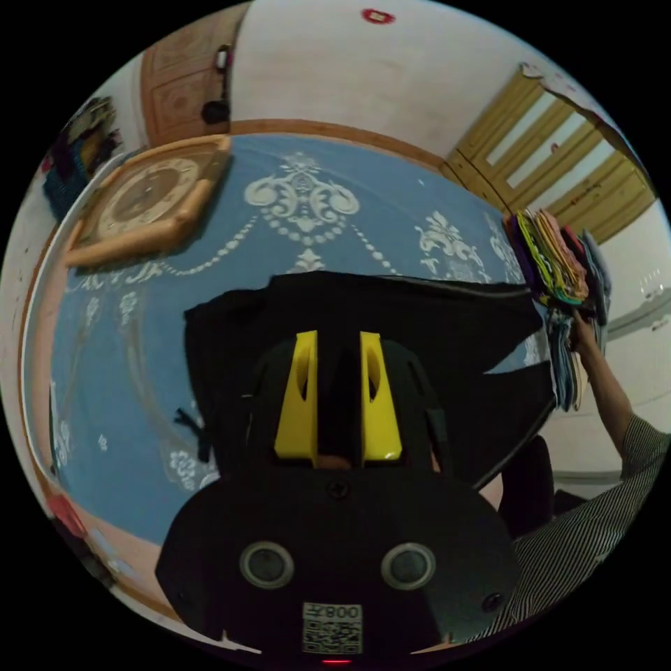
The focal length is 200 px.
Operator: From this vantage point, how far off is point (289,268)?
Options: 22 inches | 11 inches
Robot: 11 inches
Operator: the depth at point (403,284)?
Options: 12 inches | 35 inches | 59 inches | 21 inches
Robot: 12 inches
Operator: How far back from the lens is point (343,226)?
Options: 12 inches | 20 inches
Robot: 12 inches
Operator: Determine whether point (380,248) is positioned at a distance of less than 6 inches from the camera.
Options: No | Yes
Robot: No
